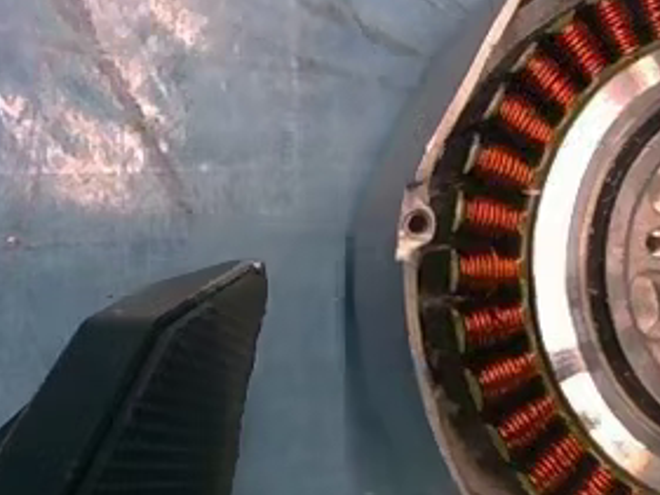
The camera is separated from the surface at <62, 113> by 12.0 cm.
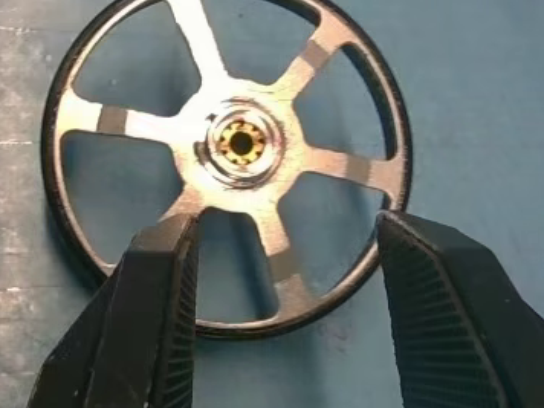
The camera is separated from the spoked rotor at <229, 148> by 12.8 cm.
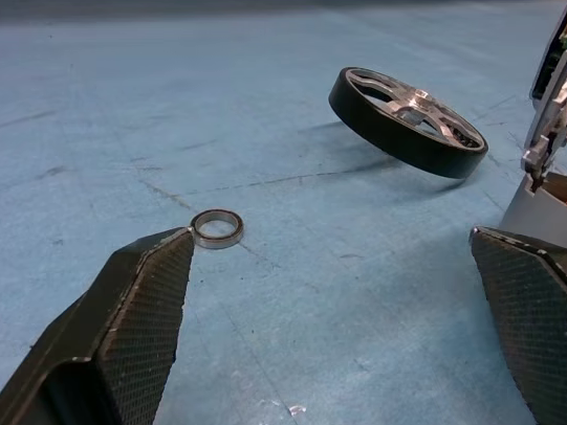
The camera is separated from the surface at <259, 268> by 14.7 cm.
